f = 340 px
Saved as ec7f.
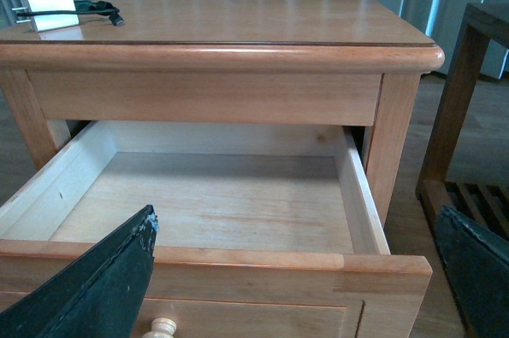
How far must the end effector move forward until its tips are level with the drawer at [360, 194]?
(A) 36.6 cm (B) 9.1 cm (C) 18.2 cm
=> (C)
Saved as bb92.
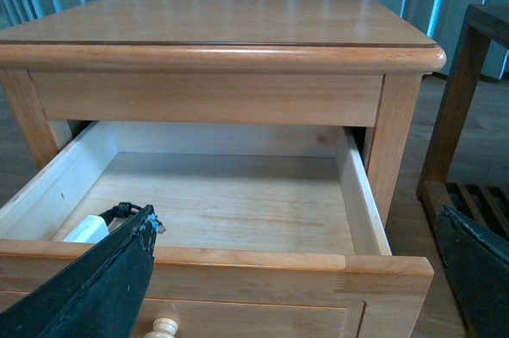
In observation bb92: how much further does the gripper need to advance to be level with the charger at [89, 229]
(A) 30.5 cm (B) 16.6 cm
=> (B)
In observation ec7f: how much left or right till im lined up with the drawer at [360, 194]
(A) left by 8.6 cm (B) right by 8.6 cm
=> (B)
